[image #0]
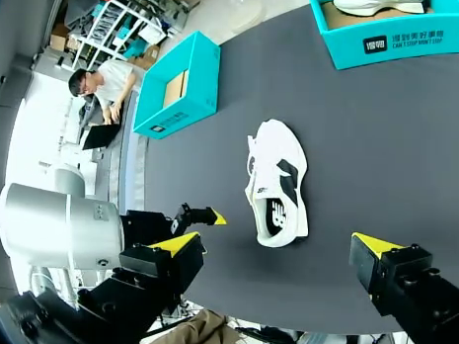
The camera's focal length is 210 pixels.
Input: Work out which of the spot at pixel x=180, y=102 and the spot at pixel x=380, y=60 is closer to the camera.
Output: the spot at pixel x=380, y=60
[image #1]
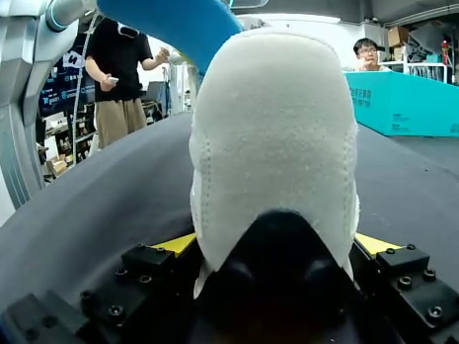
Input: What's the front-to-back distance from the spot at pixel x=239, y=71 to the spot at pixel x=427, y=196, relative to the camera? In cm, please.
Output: ~6.4 cm
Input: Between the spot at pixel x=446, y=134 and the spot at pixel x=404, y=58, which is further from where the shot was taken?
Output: the spot at pixel x=404, y=58
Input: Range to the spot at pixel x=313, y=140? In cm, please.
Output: ~6.8 cm
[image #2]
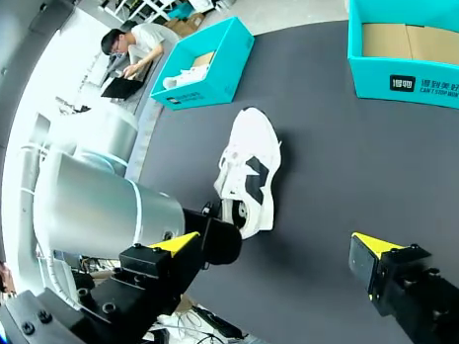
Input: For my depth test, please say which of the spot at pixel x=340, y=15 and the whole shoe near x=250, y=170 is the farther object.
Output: the spot at pixel x=340, y=15
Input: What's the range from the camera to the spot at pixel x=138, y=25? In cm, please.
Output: ~132.1 cm
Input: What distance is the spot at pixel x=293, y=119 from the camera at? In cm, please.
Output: ~50.0 cm
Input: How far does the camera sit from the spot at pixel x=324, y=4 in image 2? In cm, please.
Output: ~148.6 cm
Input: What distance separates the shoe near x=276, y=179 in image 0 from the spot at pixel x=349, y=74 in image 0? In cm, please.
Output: ~31.3 cm
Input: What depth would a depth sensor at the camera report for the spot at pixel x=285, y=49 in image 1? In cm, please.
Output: ~6.9 cm
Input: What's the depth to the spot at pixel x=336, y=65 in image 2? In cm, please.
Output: ~45.4 cm
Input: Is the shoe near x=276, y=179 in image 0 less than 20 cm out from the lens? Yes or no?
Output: no
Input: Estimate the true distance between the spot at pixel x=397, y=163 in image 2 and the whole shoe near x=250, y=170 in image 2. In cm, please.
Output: ~30.9 cm
